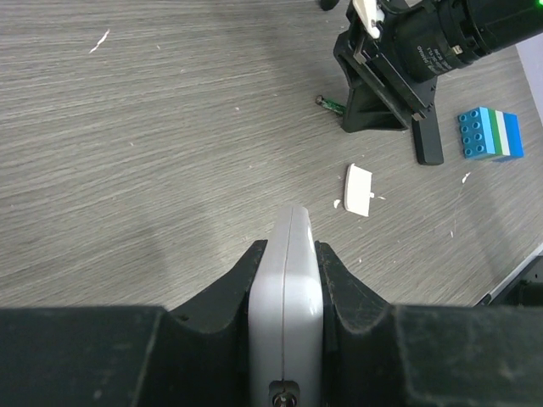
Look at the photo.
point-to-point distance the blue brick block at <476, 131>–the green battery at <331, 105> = 231 mm.
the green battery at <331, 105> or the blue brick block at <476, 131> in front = The green battery.
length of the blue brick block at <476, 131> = 66 mm.
